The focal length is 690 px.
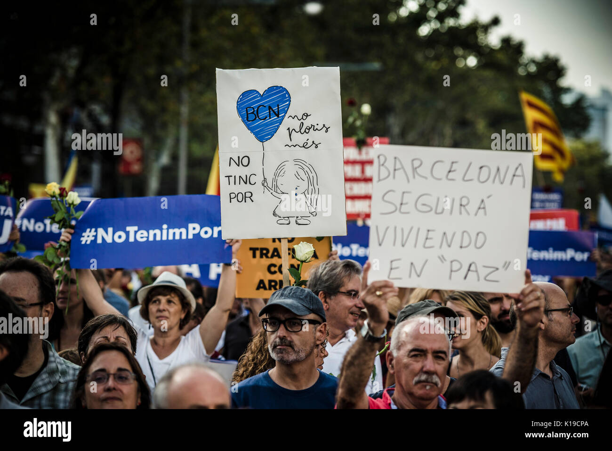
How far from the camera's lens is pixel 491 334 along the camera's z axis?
16.2 feet

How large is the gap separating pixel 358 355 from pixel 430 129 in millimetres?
35335

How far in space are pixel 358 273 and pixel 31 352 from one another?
2.01 metres

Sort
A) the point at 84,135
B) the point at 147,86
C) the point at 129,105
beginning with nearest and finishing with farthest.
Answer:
1. the point at 84,135
2. the point at 147,86
3. the point at 129,105

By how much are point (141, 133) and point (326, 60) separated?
30.9 feet

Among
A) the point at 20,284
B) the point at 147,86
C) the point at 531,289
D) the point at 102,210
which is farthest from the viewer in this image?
the point at 147,86

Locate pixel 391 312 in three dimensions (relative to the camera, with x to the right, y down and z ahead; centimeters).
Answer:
(68, 69, 547)

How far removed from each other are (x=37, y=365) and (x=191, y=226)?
5.86ft

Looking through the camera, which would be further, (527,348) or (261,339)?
(261,339)

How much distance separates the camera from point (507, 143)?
4.71m

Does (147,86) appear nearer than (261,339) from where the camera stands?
No

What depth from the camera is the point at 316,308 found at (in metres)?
3.56

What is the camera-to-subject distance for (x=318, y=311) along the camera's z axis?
3.56 metres

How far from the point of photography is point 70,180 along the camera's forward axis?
45.0 ft

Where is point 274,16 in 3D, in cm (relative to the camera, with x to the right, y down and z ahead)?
(-121, -797, 2639)

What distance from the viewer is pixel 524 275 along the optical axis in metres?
3.33

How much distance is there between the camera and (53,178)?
59.9 feet

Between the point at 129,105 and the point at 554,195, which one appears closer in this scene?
the point at 554,195

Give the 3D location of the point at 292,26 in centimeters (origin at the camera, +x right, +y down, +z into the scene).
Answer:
(-53, -756, 2628)

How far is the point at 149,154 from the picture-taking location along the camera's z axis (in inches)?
1222

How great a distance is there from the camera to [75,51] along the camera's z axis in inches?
647

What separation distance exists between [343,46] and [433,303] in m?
25.2
